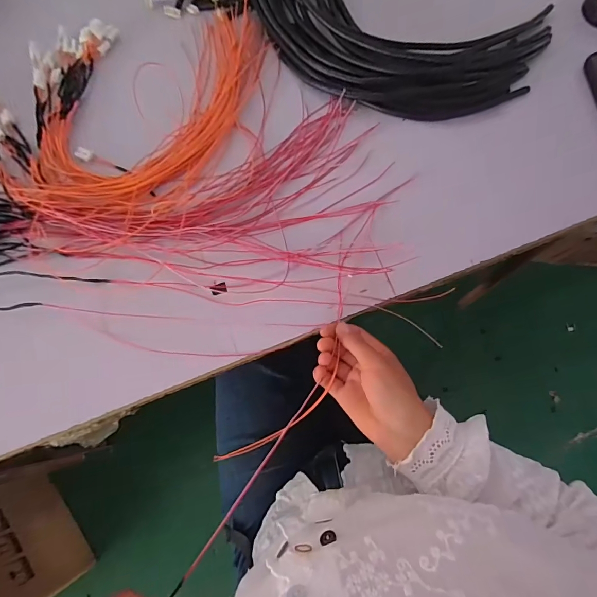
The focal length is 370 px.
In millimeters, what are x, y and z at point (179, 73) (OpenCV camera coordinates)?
(-148, -286, 514)

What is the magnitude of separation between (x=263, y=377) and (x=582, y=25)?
65.9cm

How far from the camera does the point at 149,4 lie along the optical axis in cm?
54.3

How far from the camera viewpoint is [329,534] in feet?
0.883

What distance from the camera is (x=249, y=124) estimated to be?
48.2 cm

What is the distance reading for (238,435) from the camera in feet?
1.754

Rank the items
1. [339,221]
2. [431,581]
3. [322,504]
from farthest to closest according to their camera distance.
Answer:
[339,221] → [322,504] → [431,581]

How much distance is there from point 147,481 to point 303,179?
3.912ft

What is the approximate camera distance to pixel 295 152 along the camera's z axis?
1.514 feet

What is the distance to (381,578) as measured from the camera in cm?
21.9

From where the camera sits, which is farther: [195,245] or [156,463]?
[156,463]

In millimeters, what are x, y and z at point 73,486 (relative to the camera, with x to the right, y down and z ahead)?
(-642, 547, 1130)

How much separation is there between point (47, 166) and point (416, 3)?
580 mm

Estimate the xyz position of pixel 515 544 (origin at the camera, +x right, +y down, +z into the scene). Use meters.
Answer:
(0.134, 0.151, 0.206)

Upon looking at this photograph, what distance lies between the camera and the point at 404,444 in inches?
12.67

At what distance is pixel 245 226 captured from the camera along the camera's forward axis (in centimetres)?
44.5

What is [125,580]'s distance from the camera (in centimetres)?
113.5

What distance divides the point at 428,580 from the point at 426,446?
12.1 cm

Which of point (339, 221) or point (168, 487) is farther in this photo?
point (168, 487)

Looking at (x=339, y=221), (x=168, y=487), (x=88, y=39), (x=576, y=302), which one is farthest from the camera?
(x=576, y=302)

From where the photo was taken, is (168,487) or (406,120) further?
(168,487)

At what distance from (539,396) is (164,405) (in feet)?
4.090

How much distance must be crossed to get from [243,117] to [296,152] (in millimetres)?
85
